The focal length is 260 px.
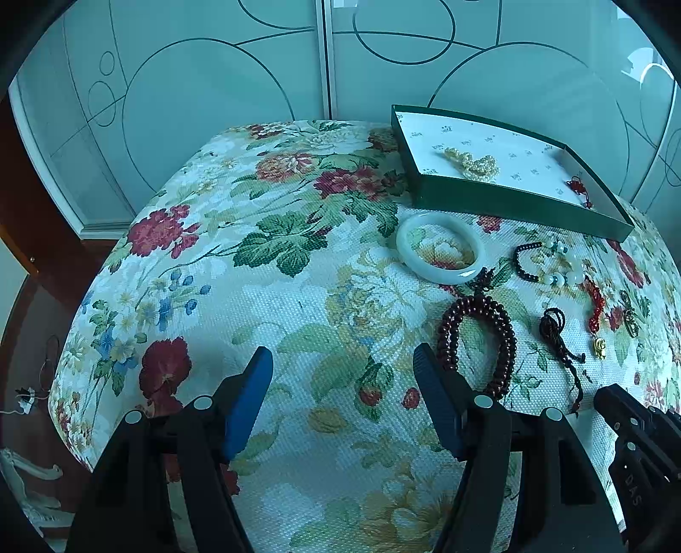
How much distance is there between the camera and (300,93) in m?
0.353

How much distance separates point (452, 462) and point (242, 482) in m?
0.113

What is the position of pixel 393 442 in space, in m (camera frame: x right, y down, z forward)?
(0.026, 0.082, 0.116)

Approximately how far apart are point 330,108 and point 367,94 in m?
0.068

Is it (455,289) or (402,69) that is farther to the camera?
(402,69)

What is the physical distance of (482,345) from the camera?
14.3 centimetres

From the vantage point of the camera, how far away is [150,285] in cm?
18.2

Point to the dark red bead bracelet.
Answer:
(476, 341)

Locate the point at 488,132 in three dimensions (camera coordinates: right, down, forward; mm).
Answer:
(226, -236, 310)

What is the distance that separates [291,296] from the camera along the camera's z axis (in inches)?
6.66

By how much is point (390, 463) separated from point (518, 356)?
0.104 m

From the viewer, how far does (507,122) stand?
31.2cm

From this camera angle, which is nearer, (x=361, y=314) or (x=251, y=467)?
(x=251, y=467)

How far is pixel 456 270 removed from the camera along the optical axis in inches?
6.43

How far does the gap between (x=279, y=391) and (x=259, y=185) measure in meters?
0.206

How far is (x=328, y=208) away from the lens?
21.9cm

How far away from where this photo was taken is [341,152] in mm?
280

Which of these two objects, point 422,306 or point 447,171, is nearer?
point 422,306
